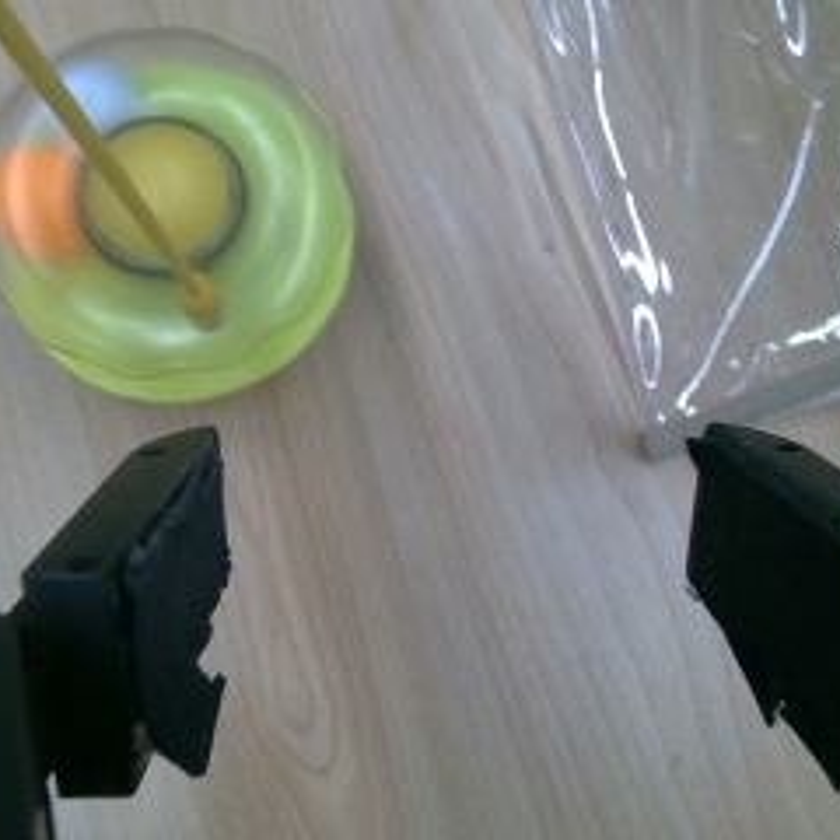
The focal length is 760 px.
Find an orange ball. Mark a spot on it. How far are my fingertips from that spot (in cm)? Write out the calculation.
Where the fingertips would meet: pixel (454, 464), depth ≈ 11.2 cm
Orange ball: pixel (26, 190), depth ≈ 17.0 cm
Ahead = object depth - fingertip depth = 17.0 - 11.2 = 5.8 cm
Right of the fingertips ≈ -9.1 cm
Down from the fingertips ≈ -5.8 cm
Distance = sqrt(ahead^2 + right^2 + down^2) = sqrt(5.8^2 + (-9.1)^2 + (-5.8)^2) = 12.3 cm
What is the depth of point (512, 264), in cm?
24.2
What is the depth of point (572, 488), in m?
0.238
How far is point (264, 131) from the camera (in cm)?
17.9
